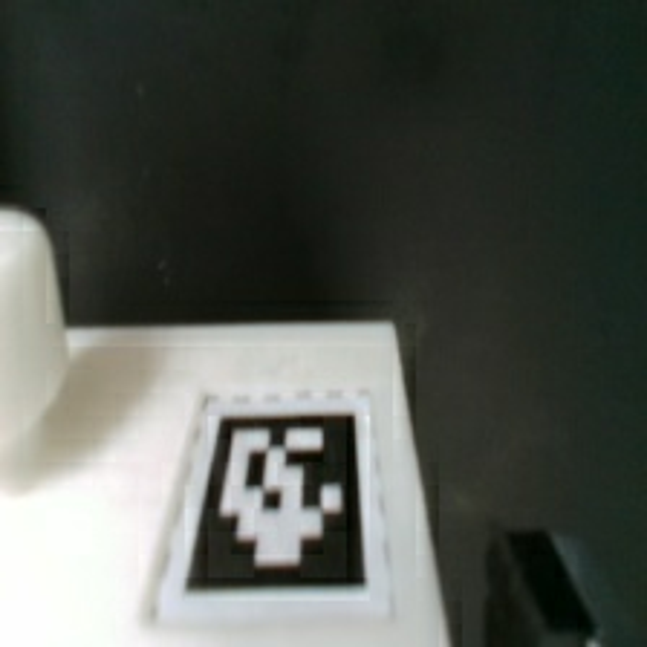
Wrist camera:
(1) Say which is nearer to the lens: the point at (356,394) or the point at (532,223).
Solution: the point at (356,394)
(2) Any idea how far the point at (394,53) is from the point at (145,238)?
Solution: 7.4 cm
(3) Tell me how far it is between the point at (70,160) and the point at (264,249).
Solution: 5.3 cm
(4) What's the as-the-crow-flies distance from the point at (356,394) to the point at (192,85)?
Solution: 7.6 cm
